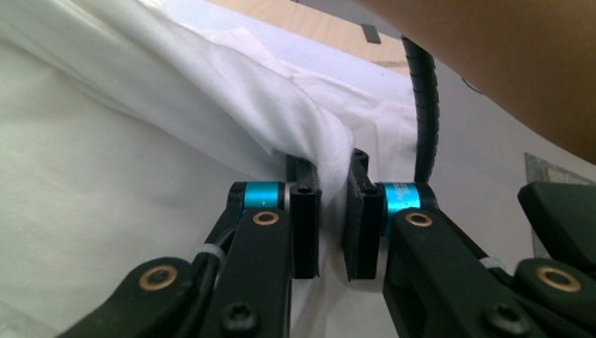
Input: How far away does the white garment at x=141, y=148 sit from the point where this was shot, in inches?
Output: The white garment at x=141, y=148 appears at a camera distance of 9.0 inches.
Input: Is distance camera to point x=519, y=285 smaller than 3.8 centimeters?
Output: no
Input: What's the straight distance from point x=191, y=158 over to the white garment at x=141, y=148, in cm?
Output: From point x=191, y=158 to the white garment at x=141, y=148 it is 3.8 centimeters.
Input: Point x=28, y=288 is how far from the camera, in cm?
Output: Seen from the camera, point x=28, y=288 lies at a depth of 16.7 centimeters.
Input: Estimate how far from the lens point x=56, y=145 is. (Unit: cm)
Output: In this image, the depth of point x=56, y=145 is roughly 21.4 centimeters.
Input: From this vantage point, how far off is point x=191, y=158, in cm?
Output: Along the camera's viewing axis, point x=191, y=158 is 23.1 centimeters out.
